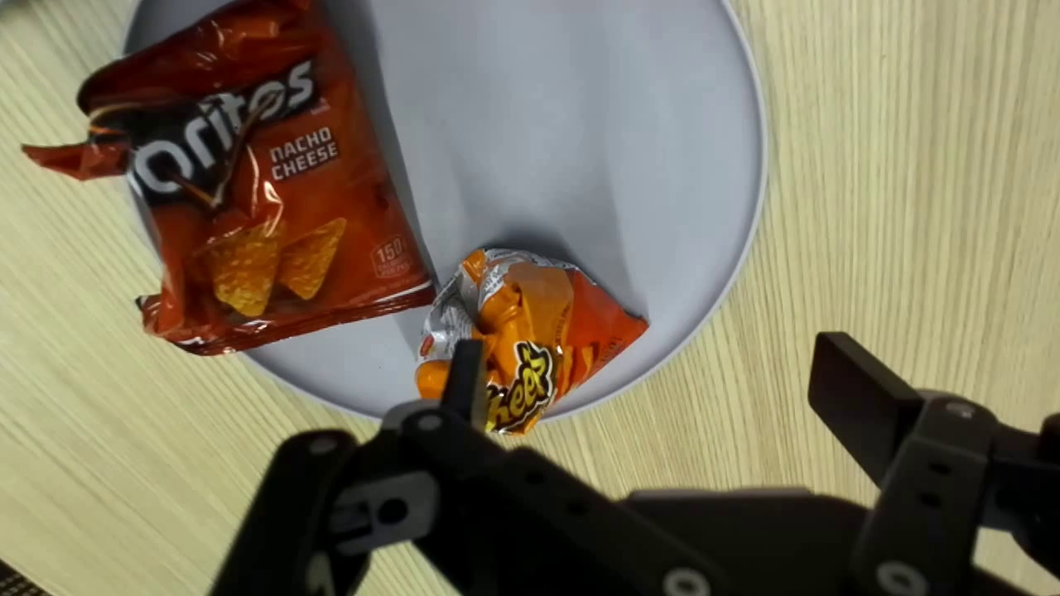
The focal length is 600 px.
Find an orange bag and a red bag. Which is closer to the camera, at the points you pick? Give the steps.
Orange bag: at (539, 331), depth ≈ 23.4 cm
Red bag: at (248, 183), depth ≈ 21.1 cm
Comparison: 21.1 < 23.4
Closer: red bag
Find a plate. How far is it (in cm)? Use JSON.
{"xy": [679, 123], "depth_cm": 25.2}
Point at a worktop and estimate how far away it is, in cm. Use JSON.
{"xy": [910, 166], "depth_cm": 27.1}
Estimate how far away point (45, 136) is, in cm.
25.2
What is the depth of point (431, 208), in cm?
27.0
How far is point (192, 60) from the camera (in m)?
0.194
